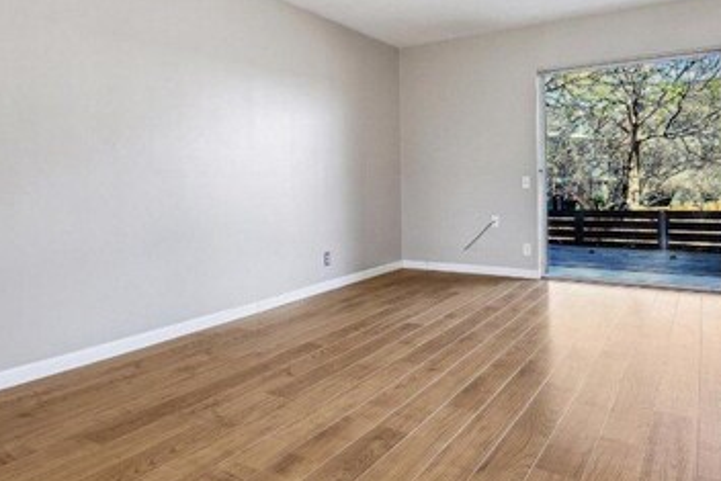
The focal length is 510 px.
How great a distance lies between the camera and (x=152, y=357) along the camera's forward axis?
10.4 feet

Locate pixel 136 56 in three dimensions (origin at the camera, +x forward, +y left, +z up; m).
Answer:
(3.18, 1.41, 1.18)

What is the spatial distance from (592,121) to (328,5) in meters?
3.02

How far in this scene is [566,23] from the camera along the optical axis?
15.6 feet

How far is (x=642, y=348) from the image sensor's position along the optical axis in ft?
10.1

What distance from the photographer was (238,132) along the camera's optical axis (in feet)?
12.8

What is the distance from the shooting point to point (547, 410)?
7.65 ft

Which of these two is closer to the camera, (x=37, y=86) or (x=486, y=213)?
(x=37, y=86)

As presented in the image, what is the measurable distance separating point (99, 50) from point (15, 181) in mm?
902

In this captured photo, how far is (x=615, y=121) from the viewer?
206 inches

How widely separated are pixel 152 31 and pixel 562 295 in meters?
3.82

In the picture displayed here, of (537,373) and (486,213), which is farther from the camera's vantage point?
(486,213)

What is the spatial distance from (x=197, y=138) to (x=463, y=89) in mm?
3045

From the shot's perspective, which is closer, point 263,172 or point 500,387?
point 500,387

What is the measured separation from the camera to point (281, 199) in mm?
4370

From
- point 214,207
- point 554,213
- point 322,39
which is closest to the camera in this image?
point 214,207

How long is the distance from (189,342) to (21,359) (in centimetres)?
92

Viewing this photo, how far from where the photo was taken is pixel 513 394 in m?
2.52

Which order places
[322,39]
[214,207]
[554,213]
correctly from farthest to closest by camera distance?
[554,213], [322,39], [214,207]

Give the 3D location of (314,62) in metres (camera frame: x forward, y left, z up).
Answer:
(4.62, 0.42, 1.67)

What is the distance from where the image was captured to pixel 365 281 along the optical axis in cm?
531

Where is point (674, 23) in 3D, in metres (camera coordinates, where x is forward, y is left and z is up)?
(4.27, -2.78, 1.93)

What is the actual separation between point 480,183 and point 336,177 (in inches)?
62.2
